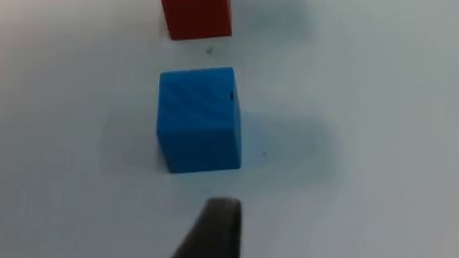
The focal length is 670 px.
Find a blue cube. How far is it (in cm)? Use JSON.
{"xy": [198, 130], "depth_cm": 40.8}
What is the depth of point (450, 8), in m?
0.537
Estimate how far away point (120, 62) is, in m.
0.520
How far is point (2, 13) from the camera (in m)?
0.564
